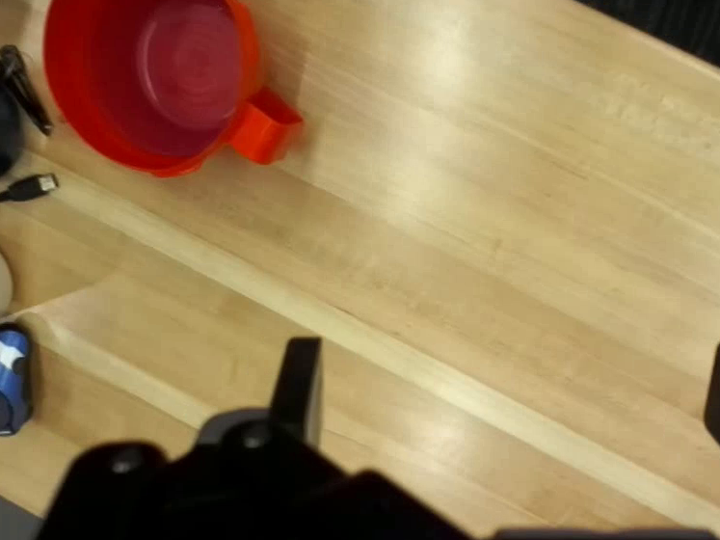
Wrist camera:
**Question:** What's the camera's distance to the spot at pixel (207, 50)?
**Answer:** 509 mm

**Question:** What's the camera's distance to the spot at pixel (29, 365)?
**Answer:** 627 mm

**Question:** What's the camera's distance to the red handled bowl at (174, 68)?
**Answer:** 519 mm

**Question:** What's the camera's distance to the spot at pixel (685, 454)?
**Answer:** 501 mm

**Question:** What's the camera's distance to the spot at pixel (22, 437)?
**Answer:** 658 mm

